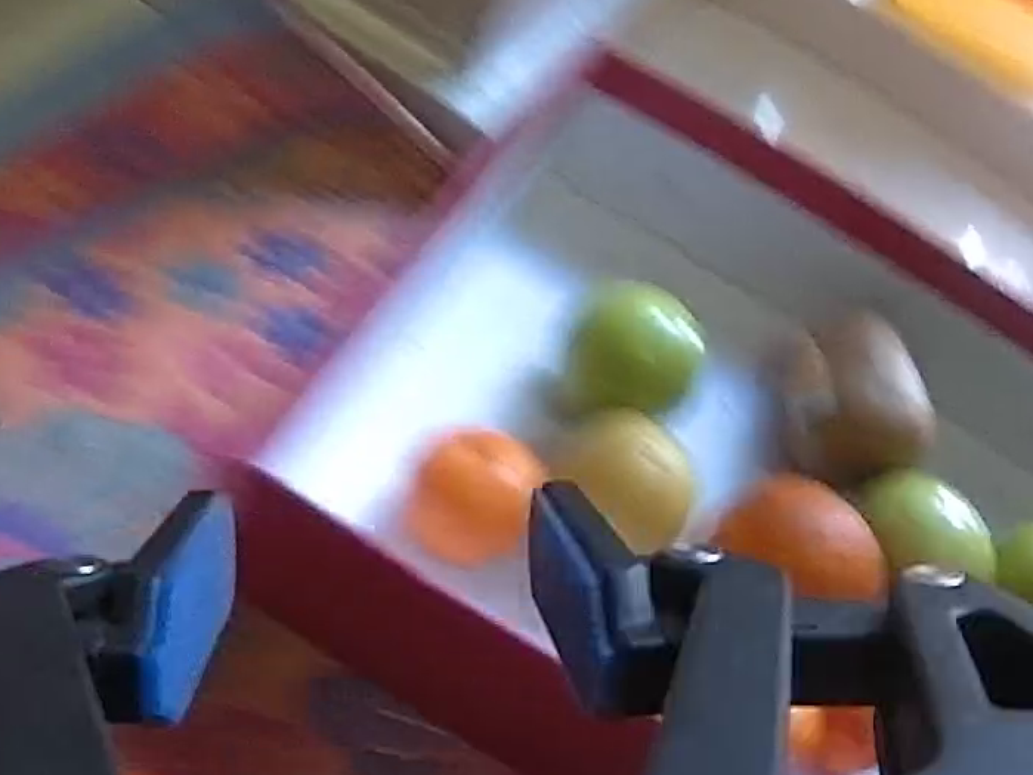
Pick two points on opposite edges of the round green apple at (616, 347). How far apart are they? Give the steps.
Real span ≈ 4.6 cm
Opposite edges: (568, 346), (706, 349)
Apparent span = √((706 - 568)² + (349 - 346)²) = 138 px
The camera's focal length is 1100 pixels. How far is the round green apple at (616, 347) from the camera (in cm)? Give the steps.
Depth = focal length × real span / apparent span = 1100 × 4.6 / 138 = 36.7 cm
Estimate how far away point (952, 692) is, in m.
0.072
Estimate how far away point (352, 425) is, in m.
0.343
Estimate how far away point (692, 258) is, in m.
0.427
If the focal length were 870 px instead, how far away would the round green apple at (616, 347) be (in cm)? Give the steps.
Depth = focal length × real span / apparent span = 870 × 4.6 / 138 = 29.0 cm
